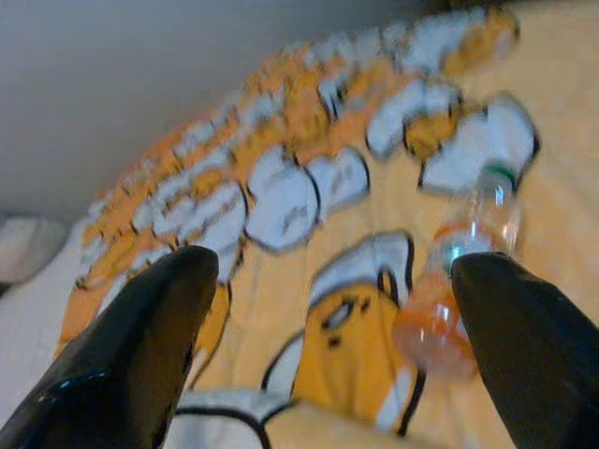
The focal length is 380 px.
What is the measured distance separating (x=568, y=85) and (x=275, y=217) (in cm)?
37.4

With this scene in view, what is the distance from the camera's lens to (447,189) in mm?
383

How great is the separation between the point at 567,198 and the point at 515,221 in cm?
4.3

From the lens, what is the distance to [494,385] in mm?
82

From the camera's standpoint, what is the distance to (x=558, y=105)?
38.7 centimetres

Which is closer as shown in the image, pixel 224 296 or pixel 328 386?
pixel 328 386

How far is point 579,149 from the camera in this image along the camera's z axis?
334mm

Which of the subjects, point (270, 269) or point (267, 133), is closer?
point (270, 269)

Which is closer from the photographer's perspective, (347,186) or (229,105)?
(347,186)

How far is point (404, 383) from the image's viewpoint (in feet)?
0.888

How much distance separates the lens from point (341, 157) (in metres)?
0.547

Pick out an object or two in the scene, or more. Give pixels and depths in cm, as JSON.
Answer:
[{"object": "bottle", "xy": [434, 316], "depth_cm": 25.6}]

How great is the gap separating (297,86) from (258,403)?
0.800 m

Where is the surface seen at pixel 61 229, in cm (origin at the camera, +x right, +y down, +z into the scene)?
(-68.7, 1.7, 107.4)

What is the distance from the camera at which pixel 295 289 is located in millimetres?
406

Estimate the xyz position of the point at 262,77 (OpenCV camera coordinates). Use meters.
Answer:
(-0.126, -0.456, 1.181)

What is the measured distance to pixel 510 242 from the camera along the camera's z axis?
30.5 centimetres

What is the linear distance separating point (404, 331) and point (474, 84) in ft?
1.224
